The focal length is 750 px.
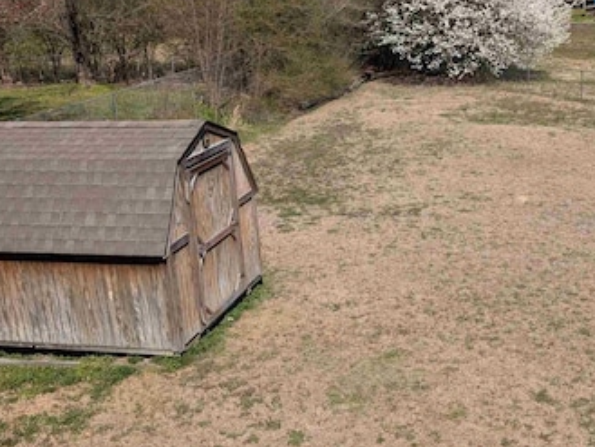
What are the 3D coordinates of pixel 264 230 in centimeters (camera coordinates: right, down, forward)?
(-57, 14, 1387)

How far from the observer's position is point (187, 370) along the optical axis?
8900 millimetres

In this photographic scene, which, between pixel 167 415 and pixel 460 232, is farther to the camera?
pixel 460 232

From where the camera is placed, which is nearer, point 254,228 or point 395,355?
point 395,355

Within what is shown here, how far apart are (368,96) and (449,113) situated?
4.79 meters

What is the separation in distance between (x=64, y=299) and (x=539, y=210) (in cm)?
886

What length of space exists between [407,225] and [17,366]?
23.2 feet

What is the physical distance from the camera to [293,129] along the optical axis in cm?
2286

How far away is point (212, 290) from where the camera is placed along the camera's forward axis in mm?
9749

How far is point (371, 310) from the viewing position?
1020cm

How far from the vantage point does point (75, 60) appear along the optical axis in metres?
30.2

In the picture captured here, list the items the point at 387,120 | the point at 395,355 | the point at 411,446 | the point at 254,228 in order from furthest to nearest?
the point at 387,120
the point at 254,228
the point at 395,355
the point at 411,446

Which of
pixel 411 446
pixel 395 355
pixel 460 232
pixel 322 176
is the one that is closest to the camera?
pixel 411 446

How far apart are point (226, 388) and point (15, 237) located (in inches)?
118

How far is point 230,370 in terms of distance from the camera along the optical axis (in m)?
8.85

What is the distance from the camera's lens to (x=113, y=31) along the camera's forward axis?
28.9m

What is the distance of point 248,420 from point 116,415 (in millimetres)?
1417

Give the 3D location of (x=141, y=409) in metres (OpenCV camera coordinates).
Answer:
(-1.63, 1.98, 8.12)

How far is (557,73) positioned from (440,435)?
28.4 meters

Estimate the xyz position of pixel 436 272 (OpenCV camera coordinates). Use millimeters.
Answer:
(2151, 753, 11334)

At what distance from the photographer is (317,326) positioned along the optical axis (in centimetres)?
985

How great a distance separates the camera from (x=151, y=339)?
8987mm
